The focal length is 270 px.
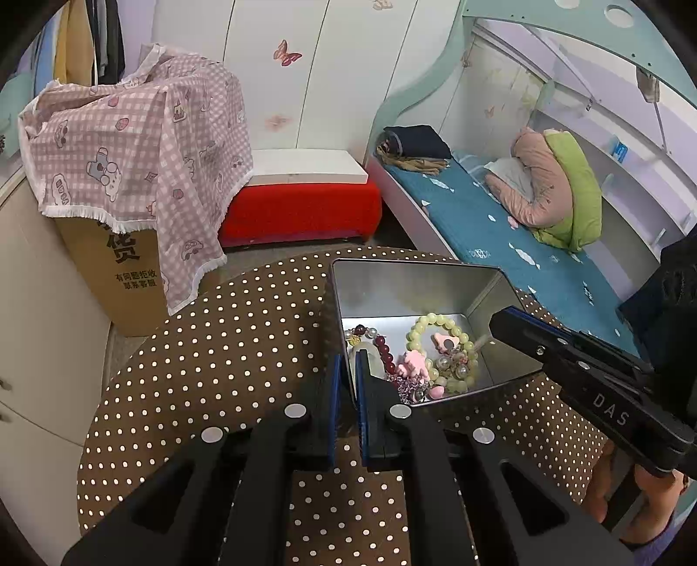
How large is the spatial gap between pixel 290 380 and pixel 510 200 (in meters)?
1.414

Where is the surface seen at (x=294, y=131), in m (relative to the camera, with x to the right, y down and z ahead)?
(-0.272, -0.791, 1.141)

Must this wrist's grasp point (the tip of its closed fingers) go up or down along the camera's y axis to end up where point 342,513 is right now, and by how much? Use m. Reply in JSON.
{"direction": "down", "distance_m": 0.102}

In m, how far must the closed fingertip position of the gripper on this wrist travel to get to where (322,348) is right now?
0.073

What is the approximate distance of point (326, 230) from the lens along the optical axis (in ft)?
4.103

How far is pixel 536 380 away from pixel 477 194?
1.249m

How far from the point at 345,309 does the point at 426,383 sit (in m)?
0.083

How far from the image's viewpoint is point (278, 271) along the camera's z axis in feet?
0.787

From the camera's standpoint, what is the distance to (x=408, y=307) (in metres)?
0.222

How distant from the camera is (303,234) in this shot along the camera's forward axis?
122.1cm

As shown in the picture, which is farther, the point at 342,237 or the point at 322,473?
the point at 342,237

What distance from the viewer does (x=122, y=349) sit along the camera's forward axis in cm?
75.4

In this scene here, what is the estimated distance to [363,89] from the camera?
1052 mm

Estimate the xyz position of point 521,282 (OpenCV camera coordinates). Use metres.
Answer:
(0.603, -0.034, 0.811)

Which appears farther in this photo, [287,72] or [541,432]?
[287,72]

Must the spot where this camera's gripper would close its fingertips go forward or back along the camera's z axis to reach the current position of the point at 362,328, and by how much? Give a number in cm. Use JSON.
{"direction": "forward", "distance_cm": 7.7}

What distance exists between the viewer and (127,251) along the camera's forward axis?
554 mm

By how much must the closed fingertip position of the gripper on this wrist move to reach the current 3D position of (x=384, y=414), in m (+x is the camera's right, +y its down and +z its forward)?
(0.011, 0.004, -0.051)

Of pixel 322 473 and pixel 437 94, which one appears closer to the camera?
pixel 322 473

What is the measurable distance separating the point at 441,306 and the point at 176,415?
0.749 feet

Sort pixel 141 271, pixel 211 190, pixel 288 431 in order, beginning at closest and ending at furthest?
pixel 288 431 → pixel 141 271 → pixel 211 190

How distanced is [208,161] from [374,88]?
3.040 ft

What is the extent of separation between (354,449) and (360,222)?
121.1 cm

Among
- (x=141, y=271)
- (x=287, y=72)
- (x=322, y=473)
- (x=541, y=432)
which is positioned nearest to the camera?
(x=322, y=473)

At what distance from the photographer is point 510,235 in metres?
1.015

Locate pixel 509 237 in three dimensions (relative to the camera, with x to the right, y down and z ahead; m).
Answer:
(0.691, -0.238, 1.007)

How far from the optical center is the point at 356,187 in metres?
1.125
